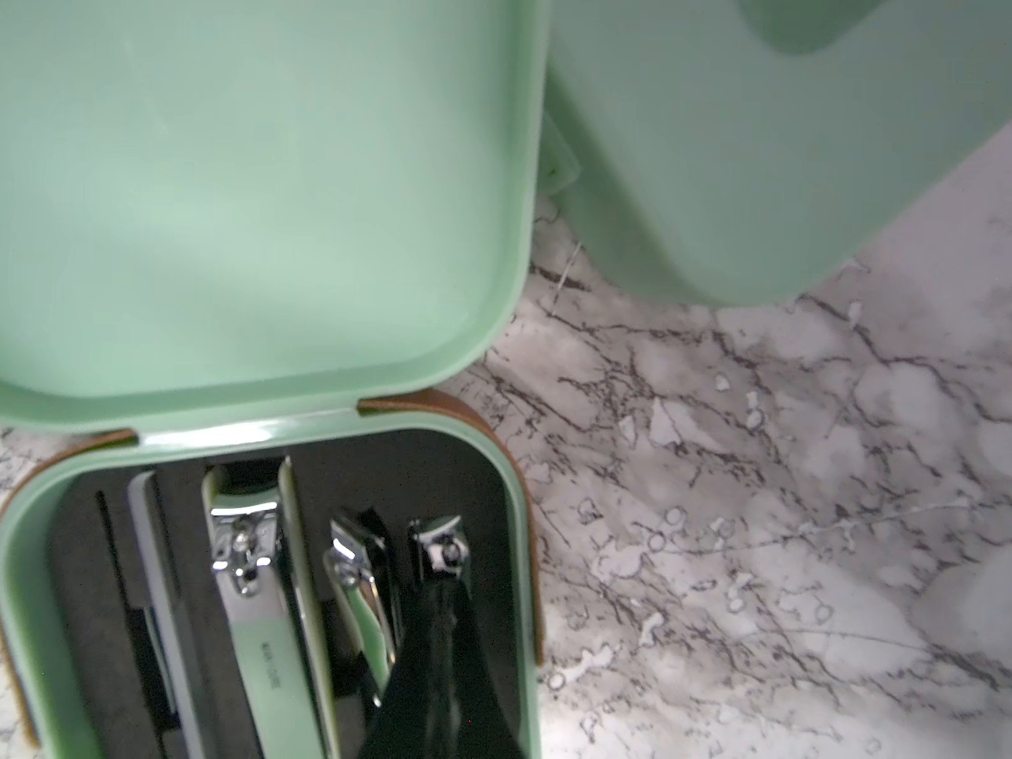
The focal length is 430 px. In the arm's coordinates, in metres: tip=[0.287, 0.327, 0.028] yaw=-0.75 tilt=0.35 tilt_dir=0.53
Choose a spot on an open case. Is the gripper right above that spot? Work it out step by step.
Open case: pixel (6, 592)
Going straight down, the gripper lands at: (438, 565)
Gap right in the picture ≈ -0.085 m
Gap up in the picture ≈ 0.012 m (measured in the arm's xy plane; from this camera angle, the point appears below the landing spot)
Picture right, in the arm's axes = (cos(yaw), sin(yaw)) = (cos(-0.75), sin(-0.75)) = (0.732, -0.682)
Picture up, in the arm's axes = (-sin(yaw), cos(yaw)) = (0.682, 0.732)
Move = gap right × picture right + gap up × picture up = -0.085 × (0.732, -0.682) + 0.012 × (0.682, 0.732) = (-0.054, 0.067) m
New position = tip + move = (0.287, 0.327) + (-0.054, 0.067) = (0.233, 0.394) m
Length of the move = √((-0.054)² + 0.067²) = 0.086 m
Lined up (within 0.02 m)? 0.086 ≥ 0.02, so no
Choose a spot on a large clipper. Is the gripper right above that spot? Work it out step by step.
Large clipper: pixel (259, 605)
Going straight down, the gripper lands at: (438, 565)
Gap right in the picture ≈ -0.040 m
Gap up in the picture ≈ 0.004 m
Picture right, in the arm's axes = (cos(yaw), sin(yaw)) = (cos(-0.75), sin(-0.75)) = (0.732, -0.682)
Picture up, in the arm's axes = (-sin(yaw), cos(yaw)) = (0.682, 0.732)
Move = gap right × picture right + gap up × picture up = -0.040 × (0.732, -0.682) + 0.004 × (0.682, 0.732) = (-0.027, 0.030) m
New position = tip + move = (0.287, 0.327) + (-0.027, 0.030) = (0.260, 0.357) m
Length of the move = √((-0.027)² + 0.030²) = 0.040 m
Lined up (within 0.02 m)? 0.040 ≥ 0.02, so no
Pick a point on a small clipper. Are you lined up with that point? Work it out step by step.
Small clipper: pixel (434, 541)
Going straight down, the gripper lands at: (438, 565)
Gap right in the picture ≈ -0.002 m
Gap up in the picture ≈ 0.015 m
Picture right, in the arm's axes = (cos(yaw), sin(yaw)) = (cos(-0.75), sin(-0.75)) = (0.732, -0.682)
Picture up, in the arm's axes = (-sin(yaw), cos(yaw)) = (0.682, 0.732)
Move = gap right × picture right + gap up × picture up = -0.002 × (0.732, -0.682) + 0.015 × (0.682, 0.732) = (0.009, 0.012) m
New position = tip + move = (0.287, 0.327) + (0.009, 0.012) = (0.296, 0.339) m
Length of the move = √(0.009² + 0.012²) = 0.015 m
Lined up (within 0.02 m)? 0.015 < 0.02, so yes
